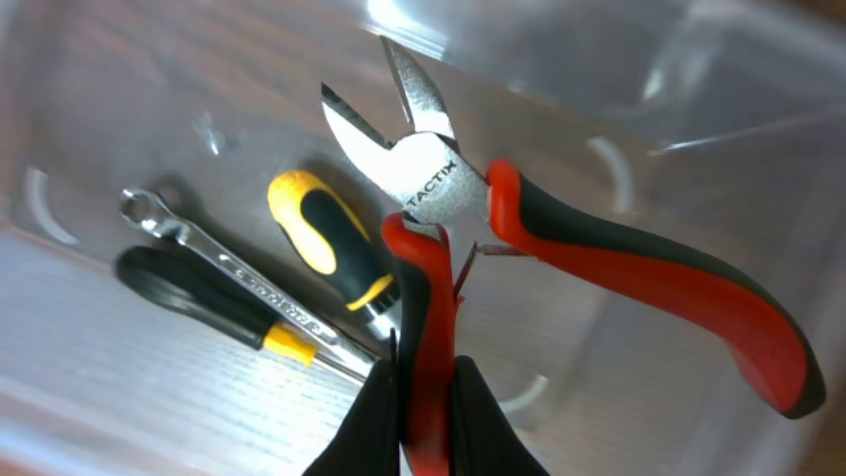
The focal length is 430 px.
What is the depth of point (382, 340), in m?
0.203
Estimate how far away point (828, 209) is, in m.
0.212
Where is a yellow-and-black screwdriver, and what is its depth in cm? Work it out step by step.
Pixel: (319, 222)
Edges: (317, 273), (366, 233)
Apparent size = √((366 - 317)² + (273 - 233)²) = 63 px
Physical size ≈ 2.8 cm
Distance = focal length · physical size / apparent size = 430 · 2.8 / 63 = 19.1 cm
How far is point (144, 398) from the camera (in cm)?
21.9
